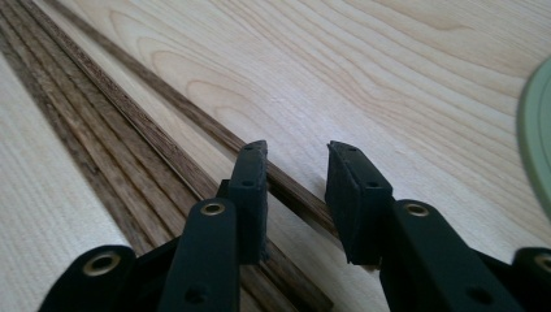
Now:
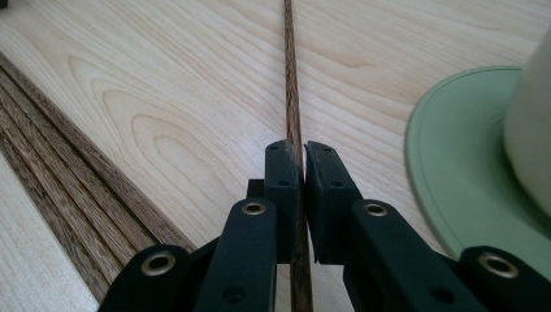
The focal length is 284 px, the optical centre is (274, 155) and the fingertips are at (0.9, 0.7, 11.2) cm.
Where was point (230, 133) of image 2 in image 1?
[303, 105]
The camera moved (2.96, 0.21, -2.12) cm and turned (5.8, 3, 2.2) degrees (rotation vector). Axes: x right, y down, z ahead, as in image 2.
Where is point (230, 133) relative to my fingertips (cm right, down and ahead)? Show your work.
Match in image 1: (303, 105)
Lens distortion: small
Without the rotation = (303, 105) rotated by (-5.8, -3, -2.2) degrees = (286, 134)
Shift in x = 286 − 230 = 56 px
Pixels from centre = 286 − 274 = 12 px
Depth = (focal length × move right − pixels from centre × move ahead) ÷ shift = (284 × 2.96 − 12 × (-2.12)) ÷ 56 = (840.64 − (-25.44)) ÷ 56 = 866.08 ÷ 56 = 15.5 cm
Right of the camera = (x − centre x) × depth ÷ focal length = (230 − 274) × 15.5 ÷ 284 = -2.4 cm
Down from the camera = (y − centre y) × depth ÷ focal length = (133 − 155) × 15.5 ÷ 284 = -1.2 cm
From the fingertips = (right, down, depth) − fingertips = (-2.4, -1.2, 15.5) − (0.9, 0.7, 11.2) = (-3.3, -1.9, 4.3) cm
Is that point where the fingertips would close? no
